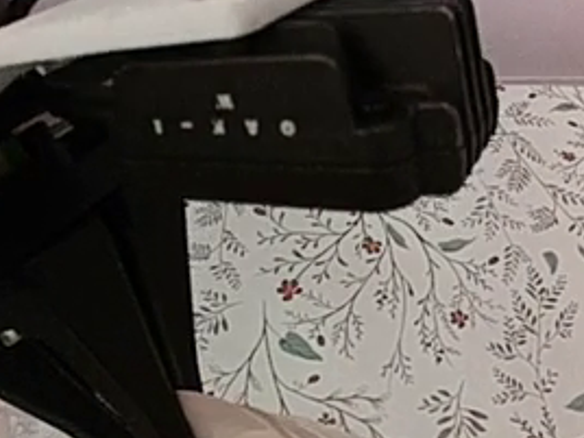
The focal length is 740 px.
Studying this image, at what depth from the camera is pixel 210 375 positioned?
498 millimetres

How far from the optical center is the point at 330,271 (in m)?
0.556

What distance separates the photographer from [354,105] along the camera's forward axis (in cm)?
8.8

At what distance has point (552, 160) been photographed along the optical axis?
638mm

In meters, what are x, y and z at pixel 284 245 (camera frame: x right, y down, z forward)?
(-0.006, 0.020, 0.574)

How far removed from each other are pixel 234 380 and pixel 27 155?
1.275 ft

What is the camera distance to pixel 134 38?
0.095m

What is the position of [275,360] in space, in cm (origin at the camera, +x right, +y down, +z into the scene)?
(-1.1, 9.8, 50.6)

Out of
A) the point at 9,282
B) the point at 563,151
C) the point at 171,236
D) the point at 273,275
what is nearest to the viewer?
the point at 9,282

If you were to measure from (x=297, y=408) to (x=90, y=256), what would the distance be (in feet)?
1.207

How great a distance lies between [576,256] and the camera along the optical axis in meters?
0.568

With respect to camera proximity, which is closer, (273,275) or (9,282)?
(9,282)

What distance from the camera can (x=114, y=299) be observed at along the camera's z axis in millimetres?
141

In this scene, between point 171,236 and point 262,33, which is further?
point 171,236

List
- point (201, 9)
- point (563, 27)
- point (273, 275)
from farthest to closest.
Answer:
point (563, 27) > point (273, 275) > point (201, 9)

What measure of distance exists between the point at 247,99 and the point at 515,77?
2.444ft

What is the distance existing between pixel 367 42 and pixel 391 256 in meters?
0.484

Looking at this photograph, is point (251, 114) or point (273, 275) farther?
point (273, 275)

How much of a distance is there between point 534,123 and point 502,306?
21.8cm

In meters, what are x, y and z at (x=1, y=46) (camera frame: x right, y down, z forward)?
(-0.043, -0.026, 0.102)

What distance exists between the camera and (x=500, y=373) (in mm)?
499

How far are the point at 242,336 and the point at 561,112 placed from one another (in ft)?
1.266

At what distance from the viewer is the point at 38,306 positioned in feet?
0.429
